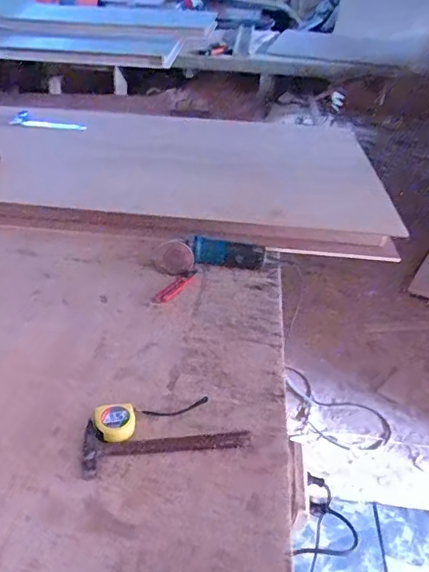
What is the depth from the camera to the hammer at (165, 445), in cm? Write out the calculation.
Edges: (85, 430), (249, 442)
True span parallel to the image plane ≈ 27.5 cm
Span in the image = √((249 − 85)² + (442 − 430)²) = 164 px
Focal length ≈ 480 px
Depth = focal length × true span ÷ span in the image = 480 × 27.5 ÷ 164 = 80.5 cm
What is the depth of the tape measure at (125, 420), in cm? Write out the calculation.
Edges: (92, 412), (205, 403)
True span parallel to the image plane ≈ 19.7 cm
Span in the image = √((205 − 92)² + (412 − 403)²) = 113 px
Depth = focal length × true span ÷ span in the image = 480 × 19.7 ÷ 113 = 83.7 cm
